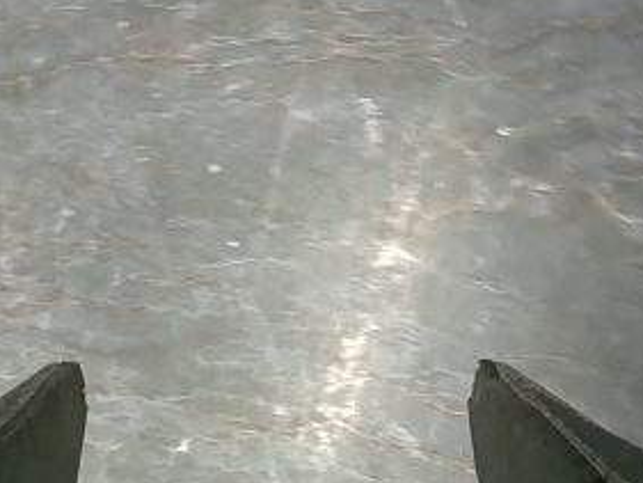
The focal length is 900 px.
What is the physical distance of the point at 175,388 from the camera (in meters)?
0.31

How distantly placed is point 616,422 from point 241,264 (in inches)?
4.96

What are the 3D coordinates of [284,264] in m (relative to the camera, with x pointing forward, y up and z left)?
(0.290, -0.008, 0.012)

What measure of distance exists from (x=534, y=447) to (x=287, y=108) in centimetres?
19.2

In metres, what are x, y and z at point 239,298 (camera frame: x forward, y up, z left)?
(0.298, -0.019, 0.028)

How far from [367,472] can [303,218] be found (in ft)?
0.27

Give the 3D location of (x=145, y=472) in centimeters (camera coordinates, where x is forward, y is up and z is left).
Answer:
(31.6, -8.3, 6.3)

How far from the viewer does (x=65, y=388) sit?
136 mm

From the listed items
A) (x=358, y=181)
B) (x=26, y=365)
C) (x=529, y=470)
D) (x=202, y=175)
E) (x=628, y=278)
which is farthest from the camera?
(x=26, y=365)

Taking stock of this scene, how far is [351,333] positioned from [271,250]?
3.8cm

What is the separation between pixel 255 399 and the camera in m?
0.30

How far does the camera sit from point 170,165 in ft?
1.01

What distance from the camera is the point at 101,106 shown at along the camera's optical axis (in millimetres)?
319

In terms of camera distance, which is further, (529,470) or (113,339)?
(113,339)

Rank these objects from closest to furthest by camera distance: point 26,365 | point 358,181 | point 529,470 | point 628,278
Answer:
1. point 529,470
2. point 628,278
3. point 358,181
4. point 26,365

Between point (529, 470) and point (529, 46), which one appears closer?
point (529, 470)

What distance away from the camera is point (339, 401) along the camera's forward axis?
0.933 feet

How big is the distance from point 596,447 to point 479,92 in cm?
17.3

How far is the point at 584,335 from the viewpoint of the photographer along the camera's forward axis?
253 mm

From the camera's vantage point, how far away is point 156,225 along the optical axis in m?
0.31

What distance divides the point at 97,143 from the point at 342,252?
0.10m

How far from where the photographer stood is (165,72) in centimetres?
30.7

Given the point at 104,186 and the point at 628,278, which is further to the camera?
the point at 104,186
